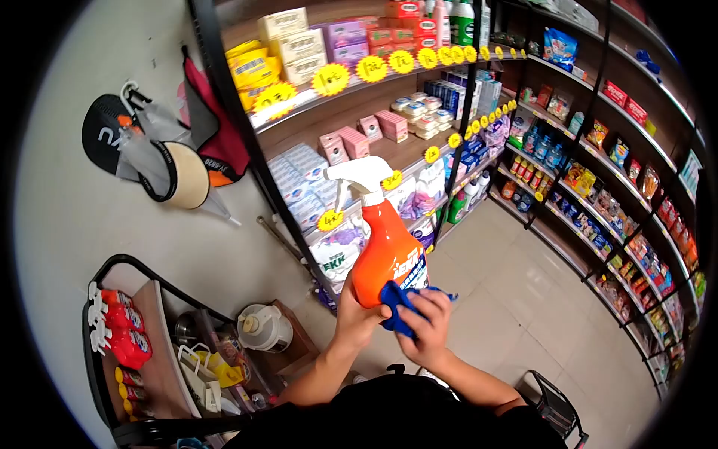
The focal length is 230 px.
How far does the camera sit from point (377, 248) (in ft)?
1.047

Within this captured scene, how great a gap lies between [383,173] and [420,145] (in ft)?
2.528

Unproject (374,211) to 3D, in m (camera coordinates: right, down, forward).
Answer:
(0.014, -0.013, 0.317)

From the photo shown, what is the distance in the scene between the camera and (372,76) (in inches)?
18.96

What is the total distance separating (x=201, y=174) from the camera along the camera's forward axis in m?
0.515

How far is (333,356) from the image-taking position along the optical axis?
1.042 ft

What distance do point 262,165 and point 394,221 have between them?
0.316m

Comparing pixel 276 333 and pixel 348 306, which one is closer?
pixel 348 306

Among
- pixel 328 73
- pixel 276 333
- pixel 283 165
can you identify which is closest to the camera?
pixel 328 73

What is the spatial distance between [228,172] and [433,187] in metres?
0.954

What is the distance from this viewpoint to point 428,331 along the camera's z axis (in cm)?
29.4

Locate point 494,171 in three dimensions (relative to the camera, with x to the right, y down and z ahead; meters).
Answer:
(1.275, -0.487, 1.951)

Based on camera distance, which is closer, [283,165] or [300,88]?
[300,88]

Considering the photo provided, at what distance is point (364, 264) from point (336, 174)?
132mm

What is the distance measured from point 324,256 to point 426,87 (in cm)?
101.9

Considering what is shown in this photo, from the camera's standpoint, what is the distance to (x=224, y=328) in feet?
3.770

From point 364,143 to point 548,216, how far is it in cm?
231.6

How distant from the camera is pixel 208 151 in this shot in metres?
0.623

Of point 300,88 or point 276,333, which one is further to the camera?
point 276,333

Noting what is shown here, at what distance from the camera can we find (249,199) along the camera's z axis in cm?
91.0

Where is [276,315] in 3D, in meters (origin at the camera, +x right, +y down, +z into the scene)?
(-0.498, 0.536, 1.151)

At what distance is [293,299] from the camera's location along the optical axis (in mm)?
1617

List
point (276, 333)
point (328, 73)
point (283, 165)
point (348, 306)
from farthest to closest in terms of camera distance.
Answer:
point (276, 333), point (283, 165), point (328, 73), point (348, 306)
